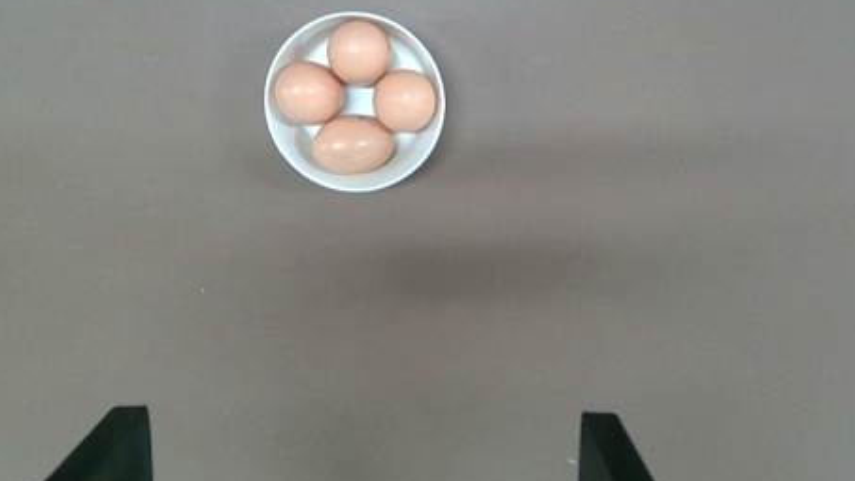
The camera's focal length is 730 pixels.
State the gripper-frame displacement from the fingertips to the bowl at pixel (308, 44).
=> 6.2 cm left, 10.0 cm up, 34.7 cm forward
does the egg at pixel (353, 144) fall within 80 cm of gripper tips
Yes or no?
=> yes
